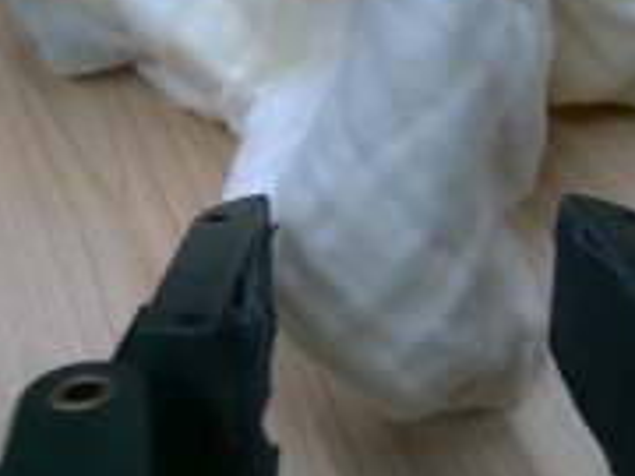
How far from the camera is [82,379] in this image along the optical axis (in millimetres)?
67

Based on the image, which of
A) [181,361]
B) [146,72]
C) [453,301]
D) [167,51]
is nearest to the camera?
[181,361]

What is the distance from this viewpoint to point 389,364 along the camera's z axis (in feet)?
0.303

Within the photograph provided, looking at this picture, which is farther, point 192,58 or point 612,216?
point 192,58

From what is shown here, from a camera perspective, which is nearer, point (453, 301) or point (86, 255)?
point (453, 301)

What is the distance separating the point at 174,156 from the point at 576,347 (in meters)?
0.098

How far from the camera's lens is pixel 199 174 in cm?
15.7

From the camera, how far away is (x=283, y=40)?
0.128m

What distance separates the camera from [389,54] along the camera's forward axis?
85 mm

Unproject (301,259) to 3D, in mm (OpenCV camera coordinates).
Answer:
(-2, 2, 93)

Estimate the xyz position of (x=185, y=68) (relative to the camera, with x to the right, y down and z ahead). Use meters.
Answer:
(-0.025, -0.032, 0.146)

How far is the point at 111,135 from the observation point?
16.5 cm

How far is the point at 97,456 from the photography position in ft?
0.194

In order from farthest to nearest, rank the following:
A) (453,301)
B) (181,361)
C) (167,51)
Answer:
1. (167,51)
2. (453,301)
3. (181,361)

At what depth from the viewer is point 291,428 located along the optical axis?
129 millimetres

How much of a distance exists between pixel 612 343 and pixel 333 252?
0.032 m

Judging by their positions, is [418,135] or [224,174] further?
[224,174]

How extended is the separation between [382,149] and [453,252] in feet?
0.047

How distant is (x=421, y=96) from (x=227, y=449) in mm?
42

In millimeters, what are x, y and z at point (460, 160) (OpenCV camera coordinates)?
(16, -9, 85)

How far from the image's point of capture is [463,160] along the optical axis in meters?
0.086

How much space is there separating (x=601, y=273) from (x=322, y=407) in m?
0.063
